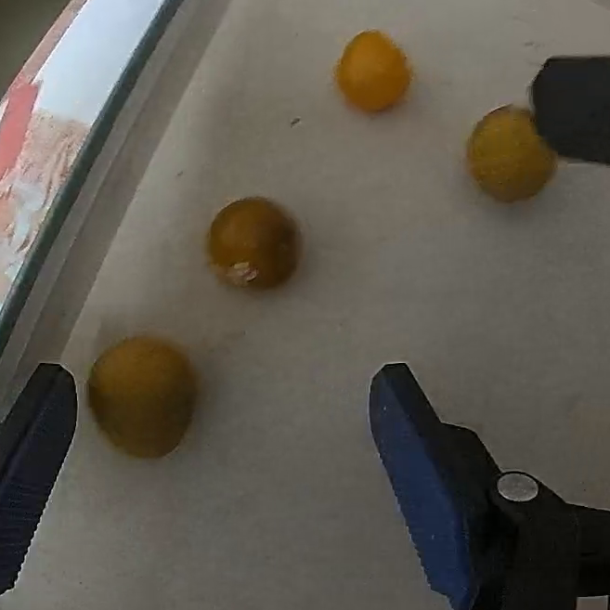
In a per-half count of items, which half's total, right or left, does the round brownish-yellow fruit at x=141, y=384 add to?
Left

If the photo were rotated 360 degrees, which side would the round brownish-yellow fruit at x=141, y=384 end up on, right or left?
Left

